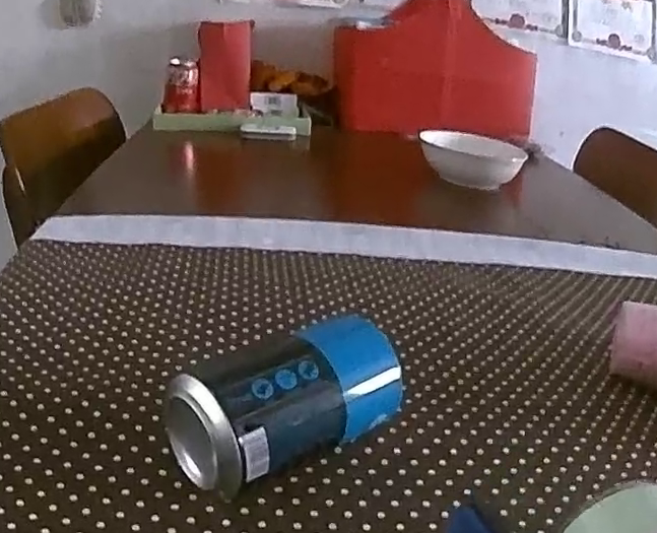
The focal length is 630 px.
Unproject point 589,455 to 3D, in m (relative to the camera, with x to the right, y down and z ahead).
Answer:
(0.173, 0.113, 0.365)

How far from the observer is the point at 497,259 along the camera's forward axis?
64.9 cm

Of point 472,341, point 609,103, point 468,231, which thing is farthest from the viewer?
point 609,103

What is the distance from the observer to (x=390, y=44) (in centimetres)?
119.6

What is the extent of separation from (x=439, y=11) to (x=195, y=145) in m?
0.573

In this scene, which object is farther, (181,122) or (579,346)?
(181,122)

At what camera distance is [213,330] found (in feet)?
1.478

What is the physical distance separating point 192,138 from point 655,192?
2.876ft

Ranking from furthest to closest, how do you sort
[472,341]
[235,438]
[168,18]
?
1. [168,18]
2. [472,341]
3. [235,438]

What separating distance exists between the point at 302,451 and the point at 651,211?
1.031 metres

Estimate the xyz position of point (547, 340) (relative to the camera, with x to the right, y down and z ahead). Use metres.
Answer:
(0.185, 0.056, 0.496)

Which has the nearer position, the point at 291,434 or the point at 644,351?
the point at 291,434

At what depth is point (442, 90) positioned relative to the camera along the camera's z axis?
4.064 feet

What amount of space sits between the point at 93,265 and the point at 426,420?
0.331m

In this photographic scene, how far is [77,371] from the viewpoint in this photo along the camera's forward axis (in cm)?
38.1

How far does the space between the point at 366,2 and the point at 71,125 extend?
739 mm

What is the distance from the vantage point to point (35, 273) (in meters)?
0.504

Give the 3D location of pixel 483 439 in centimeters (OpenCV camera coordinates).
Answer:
(9.9, 10.3, 36.9)

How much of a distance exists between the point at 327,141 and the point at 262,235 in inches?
20.15

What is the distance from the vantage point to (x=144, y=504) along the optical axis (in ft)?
0.939

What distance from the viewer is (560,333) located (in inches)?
20.06

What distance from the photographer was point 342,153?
1.028 m

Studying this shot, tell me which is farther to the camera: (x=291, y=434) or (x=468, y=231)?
(x=468, y=231)
